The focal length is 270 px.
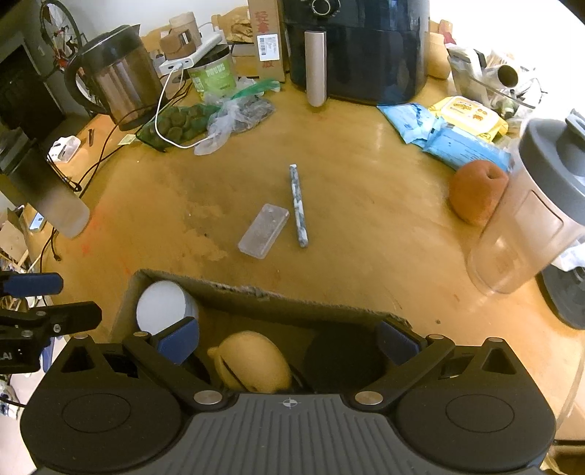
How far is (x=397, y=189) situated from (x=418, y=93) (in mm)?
289

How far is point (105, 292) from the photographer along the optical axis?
0.311m

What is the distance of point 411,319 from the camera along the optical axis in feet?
0.786

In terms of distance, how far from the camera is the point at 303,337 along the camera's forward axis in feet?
0.791

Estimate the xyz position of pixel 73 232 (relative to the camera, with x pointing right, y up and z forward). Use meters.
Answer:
(-0.381, 0.037, 0.374)

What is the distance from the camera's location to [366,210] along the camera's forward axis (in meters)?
0.310

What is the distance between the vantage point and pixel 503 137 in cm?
30.1

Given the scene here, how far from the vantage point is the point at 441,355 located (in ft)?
0.237

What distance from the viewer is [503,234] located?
0.584 feet

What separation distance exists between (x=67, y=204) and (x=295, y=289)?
40.7cm

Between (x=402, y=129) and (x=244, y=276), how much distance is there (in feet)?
1.007

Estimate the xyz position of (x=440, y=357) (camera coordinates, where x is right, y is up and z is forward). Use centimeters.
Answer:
(4.7, -3.2, 7.2)

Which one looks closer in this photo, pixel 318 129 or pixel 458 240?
pixel 458 240

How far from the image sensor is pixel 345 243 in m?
0.292

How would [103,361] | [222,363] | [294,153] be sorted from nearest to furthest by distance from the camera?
[103,361], [222,363], [294,153]

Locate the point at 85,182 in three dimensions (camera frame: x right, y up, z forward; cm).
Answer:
(-44.3, 15.6, 46.4)

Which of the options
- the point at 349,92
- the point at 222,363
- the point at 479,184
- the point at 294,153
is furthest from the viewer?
the point at 349,92

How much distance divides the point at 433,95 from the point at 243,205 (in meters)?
0.438

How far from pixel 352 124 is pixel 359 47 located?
135 mm

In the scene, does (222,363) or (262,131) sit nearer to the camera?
(222,363)

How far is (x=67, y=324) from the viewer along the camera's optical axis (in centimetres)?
11.3

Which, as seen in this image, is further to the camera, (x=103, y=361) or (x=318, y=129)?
(x=318, y=129)

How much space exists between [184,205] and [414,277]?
0.307 metres
